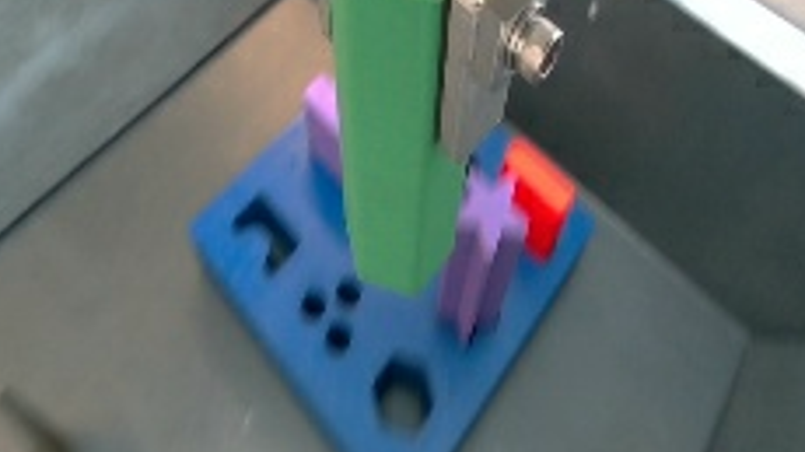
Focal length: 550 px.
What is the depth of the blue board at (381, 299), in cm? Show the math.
Real span ≈ 23.6 cm
Edge pixels: (222, 197), (502, 377)
Span in the image = √((502 − 222)² + (377 − 197)²) = 333 px
Depth = focal length × real span ÷ span in the image = 550 × 23.6 ÷ 333 = 39.0 cm
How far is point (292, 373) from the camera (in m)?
0.376
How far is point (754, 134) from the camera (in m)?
0.384
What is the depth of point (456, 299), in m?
0.373
